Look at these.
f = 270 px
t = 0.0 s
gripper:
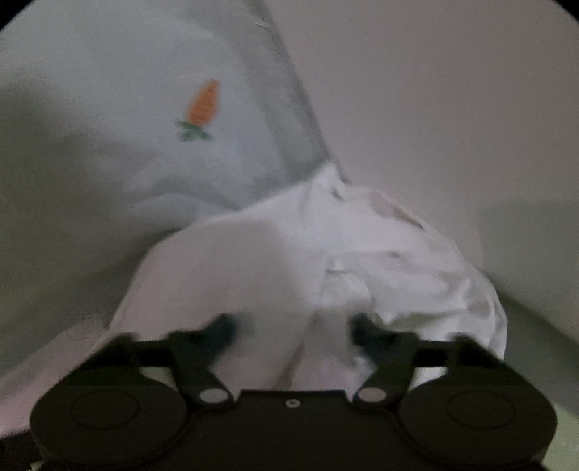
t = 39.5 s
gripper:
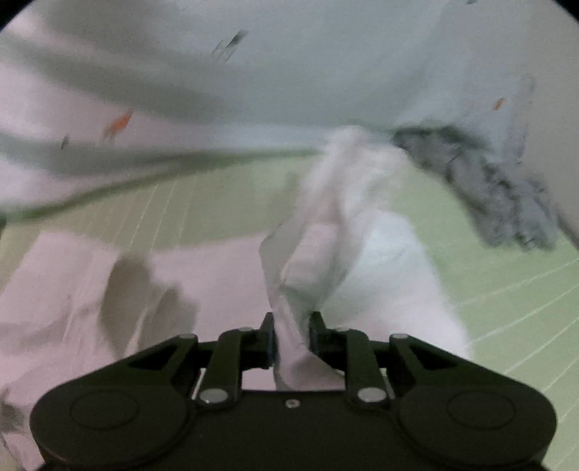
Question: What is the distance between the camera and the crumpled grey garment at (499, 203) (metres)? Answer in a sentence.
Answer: Judging by eye, the crumpled grey garment at (499, 203) is 0.349 m from the camera.

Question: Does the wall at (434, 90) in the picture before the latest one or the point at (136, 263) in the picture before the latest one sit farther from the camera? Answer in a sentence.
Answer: Of the wall at (434, 90) in the picture before the latest one and the point at (136, 263) in the picture before the latest one, the camera is farther from the point at (136, 263) in the picture before the latest one.

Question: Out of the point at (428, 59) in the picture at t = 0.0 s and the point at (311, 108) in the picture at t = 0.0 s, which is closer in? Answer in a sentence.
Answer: Of the point at (428, 59) in the picture at t = 0.0 s and the point at (311, 108) in the picture at t = 0.0 s, nearest the camera position is the point at (428, 59) in the picture at t = 0.0 s.

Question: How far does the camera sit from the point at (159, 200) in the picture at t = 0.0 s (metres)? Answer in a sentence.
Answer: The distance between the lens and the point at (159, 200) in the picture at t = 0.0 s is 0.246 m.

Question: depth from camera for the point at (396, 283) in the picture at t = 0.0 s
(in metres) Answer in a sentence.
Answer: The point at (396, 283) in the picture at t = 0.0 s lies at roughly 0.187 m from the camera.

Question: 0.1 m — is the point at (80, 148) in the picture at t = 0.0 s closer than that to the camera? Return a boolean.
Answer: False

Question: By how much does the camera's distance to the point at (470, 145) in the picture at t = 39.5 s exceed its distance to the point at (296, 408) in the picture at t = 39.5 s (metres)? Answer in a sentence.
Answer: Depth-wise, the point at (470, 145) in the picture at t = 39.5 s exceeds the point at (296, 408) in the picture at t = 39.5 s by 0.450 m.

